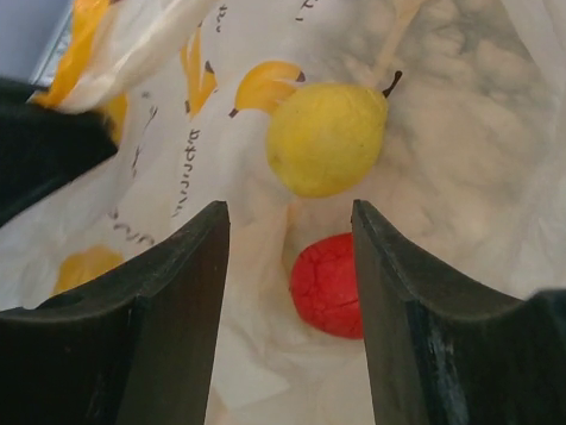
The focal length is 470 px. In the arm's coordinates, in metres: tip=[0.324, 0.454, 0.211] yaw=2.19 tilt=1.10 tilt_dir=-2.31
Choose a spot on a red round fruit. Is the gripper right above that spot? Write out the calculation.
Red round fruit: at (322, 280)
Spot straight below the gripper: (405, 222)
Offset right in the picture ≈ -0.040 m
Offset up in the picture ≈ -0.034 m
Picture right, in the arm's axes = (cos(yaw), sin(yaw)) = (cos(2.19), sin(2.19)) = (-0.580, 0.814)
Picture up, in the arm's axes = (-sin(yaw), cos(yaw)) = (-0.814, -0.580)
Move = offset right × picture right + offset up × picture up = -0.040 × (-0.580, 0.814) + (-0.034) × (-0.814, -0.580) = (0.051, -0.013) m
Goal = tip + move = (0.324, 0.454) + (0.051, -0.013) = (0.375, 0.441) m
Length of the move = √(0.051² + (-0.013)²) = 0.053 m
Lined up (within 0.02 m)? 0.053 ≥ 0.02, so no
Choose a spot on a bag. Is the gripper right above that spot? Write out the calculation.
Bag: at (327, 4)
Spot straight below the gripper: (405, 222)
Offset right in the picture ≈ -0.048 m
Offset up in the picture ≈ 0.165 m
Picture right, in the arm's axes = (cos(yaw), sin(yaw)) = (cos(2.19), sin(2.19)) = (-0.580, 0.814)
Picture up, in the arm's axes = (-sin(yaw), cos(yaw)) = (-0.814, -0.580)
Move = offset right × picture right + offset up × picture up = -0.048 × (-0.580, 0.814) + 0.165 × (-0.814, -0.580) = (-0.106, -0.135) m
Goal = tip + move = (0.324, 0.454) + (-0.106, -0.135) = (0.218, 0.319) m
Length of the move = √((-0.106)² + (-0.135)²) = 0.172 m
Lined up (within 0.02 m)? 0.172 ≥ 0.02, so no
